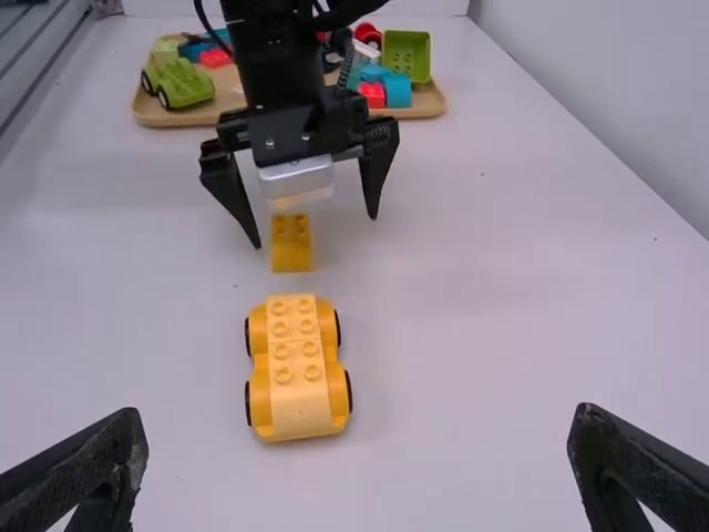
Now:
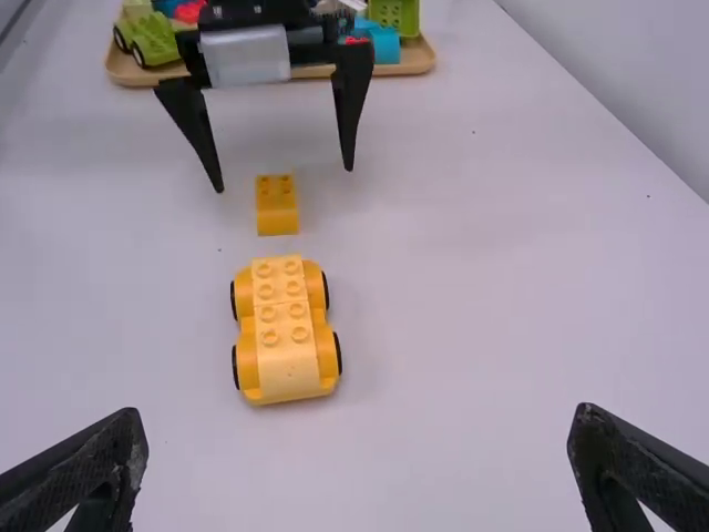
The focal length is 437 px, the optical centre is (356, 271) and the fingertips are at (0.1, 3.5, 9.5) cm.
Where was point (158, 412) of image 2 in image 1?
[170, 445]
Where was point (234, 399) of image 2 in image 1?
[245, 435]
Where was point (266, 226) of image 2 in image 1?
[280, 263]
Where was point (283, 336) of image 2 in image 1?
[295, 374]
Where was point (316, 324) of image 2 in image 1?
[328, 362]
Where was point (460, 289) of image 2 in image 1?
[471, 330]
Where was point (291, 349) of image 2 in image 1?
[303, 387]
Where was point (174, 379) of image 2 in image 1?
[187, 414]
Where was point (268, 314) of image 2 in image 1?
[282, 351]
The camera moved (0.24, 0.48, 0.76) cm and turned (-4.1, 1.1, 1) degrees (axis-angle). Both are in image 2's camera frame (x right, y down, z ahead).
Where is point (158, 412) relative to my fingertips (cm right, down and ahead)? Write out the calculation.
In image 1: (170, 445)
Lens distortion: small, but the point shifts too little to triangulate reliably
Estimated depth ≈ 24.5 cm
Right of the camera = (x - centre x) × depth / focal length = (158 - 356) × 24.5 / 437 = -11.1 cm
Down from the camera = (y - centre y) × depth / focal length = (412 - 271) × 24.5 / 437 = 7.9 cm
Offset = (right, down, depth) - fingertips = (-11.1, 7.9, 24.5) - (0.1, 3.5, 9.5) = (-11.2, 4.4, 15.0) cm
Between the fingers? no
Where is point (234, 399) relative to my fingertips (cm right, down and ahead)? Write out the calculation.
In image 1: (245, 435)
Lens distortion: small
Without the rotation = (245, 435) rotated by (4.1, -1.1, -1) degrees = (241, 403)
Parallax in x = 241 - 234 = 7 px, too small to triangulate
Estimated depth ≈ 25.3 cm
Right of the camera = (x - centre x) × depth / focal length = (234 - 356) × 25.3 / 437 = -7.1 cm
Down from the camera = (y - centre y) × depth / focal length = (399 - 271) × 25.3 / 437 = 7.4 cm
Offset = (right, down, depth) - fingertips = (-7.1, 7.4, 25.3) - (0.1, 3.5, 9.5) = (-7.2, 3.9, 15.8) cm
Between the fingers? no
